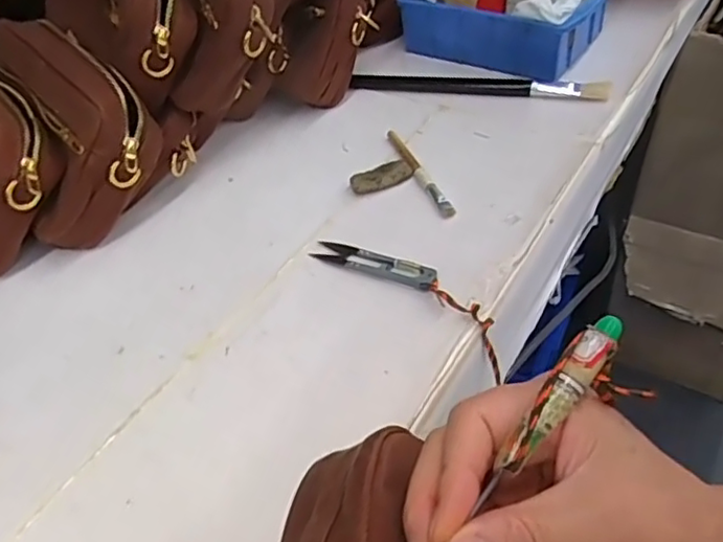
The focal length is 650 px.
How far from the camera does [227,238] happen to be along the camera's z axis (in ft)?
1.770

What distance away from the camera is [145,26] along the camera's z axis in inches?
20.02

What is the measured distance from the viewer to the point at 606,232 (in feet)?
2.857

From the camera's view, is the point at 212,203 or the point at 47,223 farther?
the point at 212,203

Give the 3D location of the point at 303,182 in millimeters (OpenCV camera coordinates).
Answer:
(-50, -78, 570)

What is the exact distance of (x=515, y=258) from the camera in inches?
18.15

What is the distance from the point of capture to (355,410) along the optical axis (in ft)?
1.296

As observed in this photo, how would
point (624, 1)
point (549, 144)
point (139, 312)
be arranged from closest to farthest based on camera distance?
point (139, 312) → point (549, 144) → point (624, 1)

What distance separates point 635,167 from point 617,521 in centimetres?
85.6

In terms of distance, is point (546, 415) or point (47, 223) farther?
point (47, 223)

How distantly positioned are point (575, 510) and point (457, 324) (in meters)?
0.218

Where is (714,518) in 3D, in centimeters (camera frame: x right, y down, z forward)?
(12.5, 8.8, 22.7)

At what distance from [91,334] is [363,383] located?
0.667ft

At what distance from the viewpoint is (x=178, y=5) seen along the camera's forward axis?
1.682 ft

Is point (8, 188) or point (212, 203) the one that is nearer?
point (8, 188)

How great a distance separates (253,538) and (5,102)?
0.388 meters

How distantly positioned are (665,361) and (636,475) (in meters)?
1.173

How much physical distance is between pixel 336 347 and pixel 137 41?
292mm

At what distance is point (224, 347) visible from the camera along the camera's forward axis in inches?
17.55

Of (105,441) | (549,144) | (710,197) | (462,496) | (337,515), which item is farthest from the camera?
(710,197)

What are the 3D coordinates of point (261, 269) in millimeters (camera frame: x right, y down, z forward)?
(-76, -2, 498)

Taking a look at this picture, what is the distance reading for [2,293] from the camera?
1.679 ft

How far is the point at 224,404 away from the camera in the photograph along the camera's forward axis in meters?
0.412
